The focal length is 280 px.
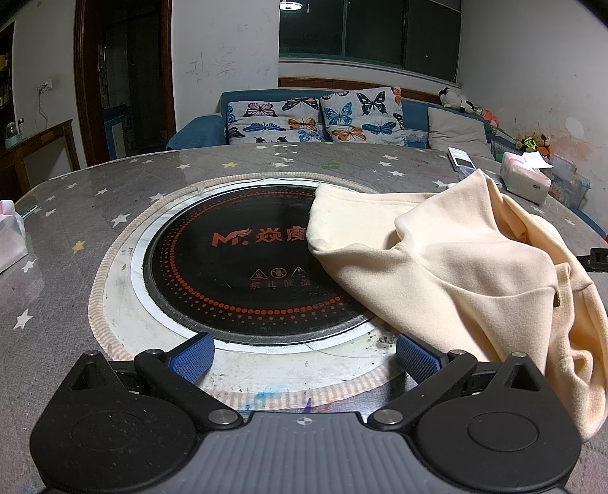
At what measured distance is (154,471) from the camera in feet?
0.121

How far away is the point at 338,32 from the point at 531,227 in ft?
9.461

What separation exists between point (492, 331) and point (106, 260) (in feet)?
1.008

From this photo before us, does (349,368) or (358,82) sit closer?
(349,368)

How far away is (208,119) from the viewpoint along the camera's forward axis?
1495mm

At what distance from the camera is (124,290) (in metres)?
0.192

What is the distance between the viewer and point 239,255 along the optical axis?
23.2 centimetres

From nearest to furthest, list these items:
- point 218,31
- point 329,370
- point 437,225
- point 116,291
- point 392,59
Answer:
point 329,370, point 116,291, point 437,225, point 218,31, point 392,59

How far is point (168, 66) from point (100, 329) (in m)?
2.164

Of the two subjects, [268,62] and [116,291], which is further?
[268,62]

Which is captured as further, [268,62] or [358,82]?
[358,82]

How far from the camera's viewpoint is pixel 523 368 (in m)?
0.072

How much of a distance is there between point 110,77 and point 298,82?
9.155ft

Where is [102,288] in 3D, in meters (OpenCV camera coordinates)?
(-0.169, 0.018, 0.190)

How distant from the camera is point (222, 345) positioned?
16.0cm

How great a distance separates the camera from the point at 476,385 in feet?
0.268

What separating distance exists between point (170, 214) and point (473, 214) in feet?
1.020

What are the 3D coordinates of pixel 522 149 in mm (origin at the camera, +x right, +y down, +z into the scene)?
(1801, -979, 1680)

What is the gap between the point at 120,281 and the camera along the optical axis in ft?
0.655

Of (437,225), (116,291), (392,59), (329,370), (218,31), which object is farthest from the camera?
(392,59)

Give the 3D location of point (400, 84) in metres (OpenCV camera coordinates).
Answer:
(0.890, -1.717, 2.152)

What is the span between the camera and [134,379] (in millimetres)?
83

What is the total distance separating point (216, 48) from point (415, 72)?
1.983 meters
